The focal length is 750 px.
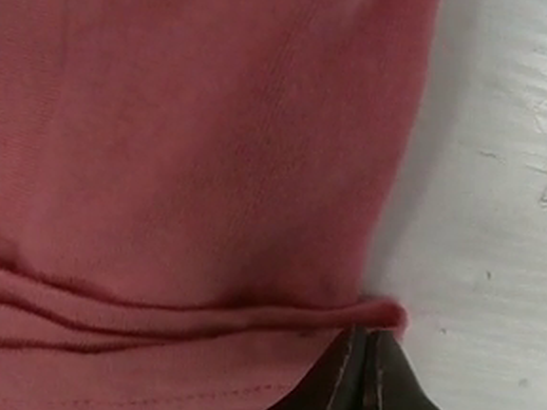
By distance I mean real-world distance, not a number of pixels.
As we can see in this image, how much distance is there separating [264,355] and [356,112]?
5.7 centimetres

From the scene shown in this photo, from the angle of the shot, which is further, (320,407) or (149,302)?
(149,302)

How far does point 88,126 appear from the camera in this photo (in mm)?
134

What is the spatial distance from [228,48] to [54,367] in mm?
80

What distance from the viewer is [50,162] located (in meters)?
0.139

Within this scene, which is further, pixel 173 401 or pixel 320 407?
pixel 173 401

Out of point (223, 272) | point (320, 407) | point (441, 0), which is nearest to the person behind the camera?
point (320, 407)

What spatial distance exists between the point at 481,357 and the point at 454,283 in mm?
21

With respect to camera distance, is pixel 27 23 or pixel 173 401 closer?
pixel 27 23

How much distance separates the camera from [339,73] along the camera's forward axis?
0.123 metres

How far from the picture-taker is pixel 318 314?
15.0 cm

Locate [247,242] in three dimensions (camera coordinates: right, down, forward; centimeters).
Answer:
(-0.4, 0.7, 14.0)

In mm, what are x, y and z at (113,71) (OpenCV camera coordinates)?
(-25, -22, 129)

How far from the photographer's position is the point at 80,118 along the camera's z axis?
0.440ft

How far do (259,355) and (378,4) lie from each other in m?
0.075

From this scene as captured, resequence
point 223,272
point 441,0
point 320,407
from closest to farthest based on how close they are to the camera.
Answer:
point 320,407, point 441,0, point 223,272

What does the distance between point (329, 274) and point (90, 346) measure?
2.03 inches

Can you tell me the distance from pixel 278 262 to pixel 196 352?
0.091 feet

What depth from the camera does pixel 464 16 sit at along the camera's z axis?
0.123m

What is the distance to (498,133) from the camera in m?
0.132

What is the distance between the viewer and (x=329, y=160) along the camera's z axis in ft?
0.428

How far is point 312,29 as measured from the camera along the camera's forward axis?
119 millimetres

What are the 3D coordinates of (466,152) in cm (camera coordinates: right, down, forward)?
(3.6, -1.0, 13.5)
